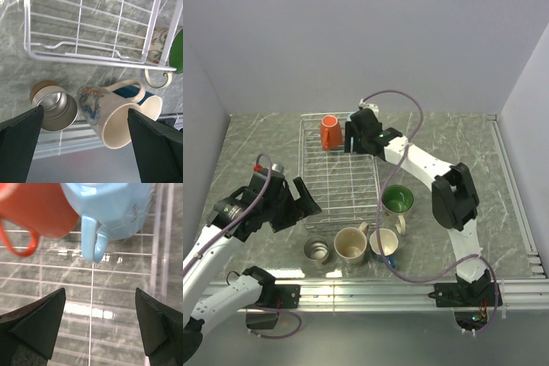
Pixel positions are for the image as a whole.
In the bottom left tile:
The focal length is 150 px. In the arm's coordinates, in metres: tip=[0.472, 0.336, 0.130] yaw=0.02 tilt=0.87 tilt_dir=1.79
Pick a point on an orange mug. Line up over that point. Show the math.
Orange mug: pixel (33, 209)
Going straight down, the gripper lands at: (116, 282)
Offset right in the picture ≈ -0.066 m
Offset up in the picture ≈ 0.083 m
Picture right, in the arm's axes = (cos(yaw), sin(yaw)) = (cos(0.02), sin(0.02)) = (1.000, 0.020)
Picture up, in the arm's axes = (-sin(yaw), cos(yaw)) = (-0.020, 1.000)
Move = offset right × picture right + offset up × picture up = -0.066 × (1.000, 0.020) + 0.083 × (-0.020, 1.000) = (-0.068, 0.082) m
Target = tip + move = (0.472, 0.336) + (-0.068, 0.082) = (0.404, 0.418) m
Distance to move = √((-0.068)² + 0.082²) = 0.107 m
Lined up before the move (within 0.02 m)? 0.107 ≥ 0.02, so no
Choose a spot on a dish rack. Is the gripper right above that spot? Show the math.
Dish rack: pixel (159, 259)
Going straight down, the gripper lands at: (116, 282)
Offset right in the picture ≈ 0.068 m
Offset up in the picture ≈ 0.039 m
Picture right, in the arm's axes = (cos(yaw), sin(yaw)) = (cos(0.02), sin(0.02)) = (1.000, 0.020)
Picture up, in the arm's axes = (-sin(yaw), cos(yaw)) = (-0.020, 1.000)
Move = offset right × picture right + offset up × picture up = 0.068 × (1.000, 0.020) + 0.039 × (-0.020, 1.000) = (0.067, 0.040) m
Target = tip + move = (0.472, 0.336) + (0.067, 0.040) = (0.539, 0.376) m
Distance to move = √(0.067² + 0.040²) = 0.078 m
Lined up (within 0.02 m)? 0.078 ≥ 0.02, so no
